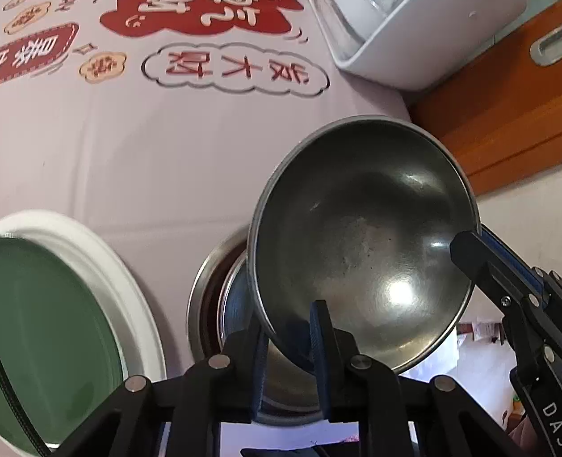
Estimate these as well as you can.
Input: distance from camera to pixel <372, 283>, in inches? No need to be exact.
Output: Its depth is about 5 inches.
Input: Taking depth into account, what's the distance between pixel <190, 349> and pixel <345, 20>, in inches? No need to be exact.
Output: Roughly 15 inches in a straight line.
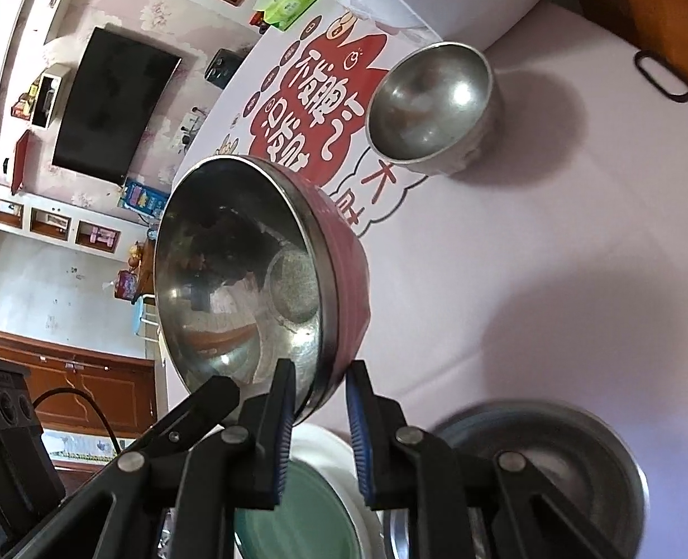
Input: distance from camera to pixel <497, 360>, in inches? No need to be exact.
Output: Its depth is about 8 inches.
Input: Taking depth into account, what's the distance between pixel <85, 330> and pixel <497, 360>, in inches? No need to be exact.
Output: Roughly 156 inches in a straight line.
